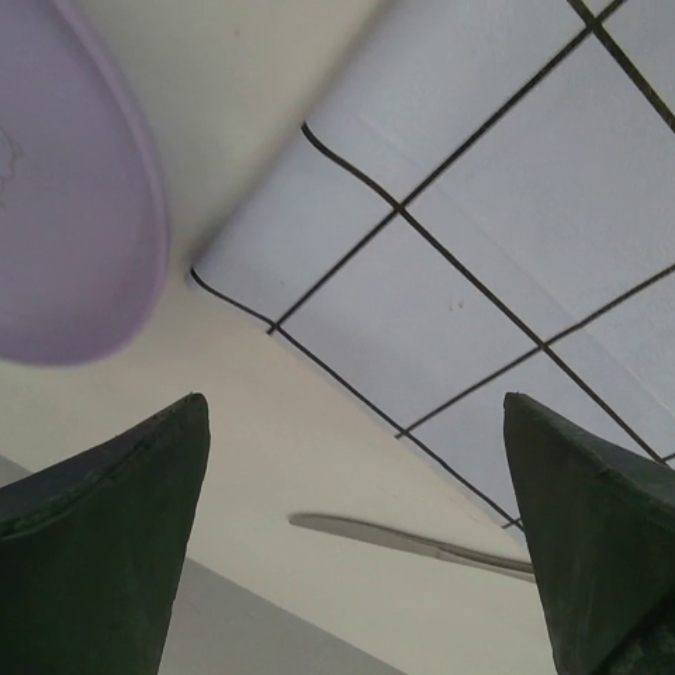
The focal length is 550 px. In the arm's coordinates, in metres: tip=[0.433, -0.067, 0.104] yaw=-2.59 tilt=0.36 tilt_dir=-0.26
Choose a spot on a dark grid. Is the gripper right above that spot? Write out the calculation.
Dark grid: pixel (594, 27)
Spot straight below the gripper: (412, 261)
Offset right in the picture ≈ 0.051 m
Offset up in the picture ≈ 0.084 m
Picture right, in the arm's axes = (cos(yaw), sin(yaw)) = (cos(-2.59), sin(-2.59)) = (-0.852, -0.524)
Picture up, in the arm's axes = (-sin(yaw), cos(yaw)) = (0.524, -0.852)
Move = offset right × picture right + offset up × picture up = 0.051 × (-0.852, -0.524) + 0.084 × (0.524, -0.852) = (0.001, -0.098) m
Goal = tip + move = (0.433, -0.067) + (0.001, -0.098) = (0.434, -0.165) m
Distance to move = √(0.001² + (-0.098)²) = 0.098 m
Lined up (within 0.02 m)? 0.098 ≥ 0.02, so no
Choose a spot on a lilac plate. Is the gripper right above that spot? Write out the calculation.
Lilac plate: pixel (38, 221)
Spot straight below the gripper: (412, 261)
Offset right in the picture ≈ -0.170 m
Offset up in the picture ≈ 0.004 m
Picture right, in the arm's axes = (cos(yaw), sin(yaw)) = (cos(-2.59), sin(-2.59)) = (-0.852, -0.524)
Picture up, in the arm's axes = (-sin(yaw), cos(yaw)) = (0.524, -0.852)
Move = offset right × picture right + offset up × picture up = -0.170 × (-0.852, -0.524) + 0.004 × (0.524, -0.852) = (0.147, 0.086) m
Goal = tip + move = (0.433, -0.067) + (0.147, 0.086) = (0.580, 0.019) m
Distance to move = √(0.147² + 0.086²) = 0.170 m
Lined up (within 0.02 m)? 0.170 ≥ 0.02, so no
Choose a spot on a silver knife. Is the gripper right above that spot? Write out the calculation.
Silver knife: pixel (360, 530)
Spot straight below the gripper: (412, 261)
Offset right in the picture ≈ -0.024 m
Offset up in the picture ≈ -0.185 m
Picture right, in the arm's axes = (cos(yaw), sin(yaw)) = (cos(-2.59), sin(-2.59)) = (-0.852, -0.524)
Picture up, in the arm's axes = (-sin(yaw), cos(yaw)) = (0.524, -0.852)
Move = offset right × picture right + offset up × picture up = -0.024 × (-0.852, -0.524) + (-0.185) × (0.524, -0.852) = (-0.076, 0.170) m
Goal = tip + move = (0.433, -0.067) + (-0.076, 0.170) = (0.357, 0.103) m
Distance to move = √((-0.076)² + 0.170²) = 0.186 m
Lined up (within 0.02 m)? 0.186 ≥ 0.02, so no
